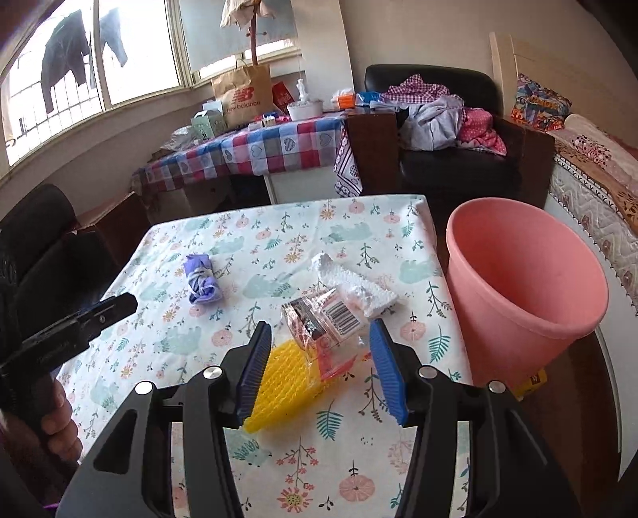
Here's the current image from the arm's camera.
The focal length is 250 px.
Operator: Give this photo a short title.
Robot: Gripper over a floral-covered table
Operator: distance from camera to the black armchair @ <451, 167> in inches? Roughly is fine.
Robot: 32 in
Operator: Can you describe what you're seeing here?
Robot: My two black grippers reach over a table with a floral cover holding a yellow item, clear packaging and a purple bundle, in a lived-in room with a pink bin, black chairs and a bed.
